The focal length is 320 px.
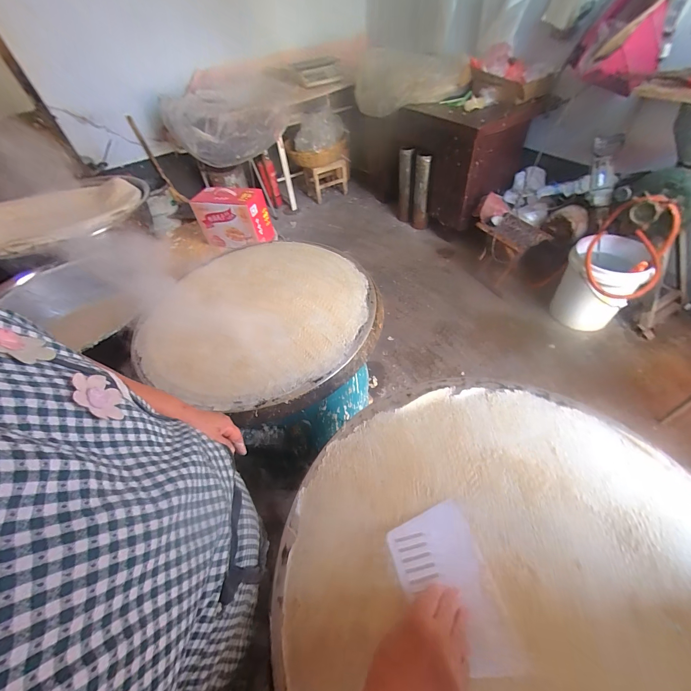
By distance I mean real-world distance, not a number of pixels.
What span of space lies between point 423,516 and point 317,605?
0.181 metres

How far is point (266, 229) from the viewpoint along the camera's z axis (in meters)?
1.405

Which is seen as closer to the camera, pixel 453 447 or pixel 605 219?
pixel 453 447

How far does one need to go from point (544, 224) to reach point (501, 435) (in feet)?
5.342

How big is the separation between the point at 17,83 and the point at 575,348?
124.93 inches

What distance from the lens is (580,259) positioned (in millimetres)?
1479

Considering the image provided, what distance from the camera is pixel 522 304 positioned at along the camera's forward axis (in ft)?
5.851

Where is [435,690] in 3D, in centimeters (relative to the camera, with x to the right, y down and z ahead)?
(8.4, 32.0, 29.2)

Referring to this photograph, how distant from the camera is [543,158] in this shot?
1708 millimetres

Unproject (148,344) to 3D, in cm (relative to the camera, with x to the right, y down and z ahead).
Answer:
(-48.5, -0.2, 77.7)

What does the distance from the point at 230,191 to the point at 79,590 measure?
1423 mm

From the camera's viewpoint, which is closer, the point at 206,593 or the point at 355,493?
the point at 206,593

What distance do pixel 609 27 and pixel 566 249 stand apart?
2.720 feet

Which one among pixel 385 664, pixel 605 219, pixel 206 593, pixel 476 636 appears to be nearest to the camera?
pixel 206 593

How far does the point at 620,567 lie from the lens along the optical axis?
401 mm

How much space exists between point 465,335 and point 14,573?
5.908 ft

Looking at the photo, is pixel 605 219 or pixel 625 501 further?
pixel 605 219

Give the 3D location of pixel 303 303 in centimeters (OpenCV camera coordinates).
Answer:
(-10.9, -11.1, 82.3)

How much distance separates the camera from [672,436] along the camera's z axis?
1.229 m

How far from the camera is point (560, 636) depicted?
365 mm

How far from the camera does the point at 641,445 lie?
0.502 m

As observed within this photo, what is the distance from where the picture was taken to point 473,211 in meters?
1.895

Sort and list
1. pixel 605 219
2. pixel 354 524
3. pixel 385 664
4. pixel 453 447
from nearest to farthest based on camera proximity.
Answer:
pixel 385 664
pixel 354 524
pixel 453 447
pixel 605 219
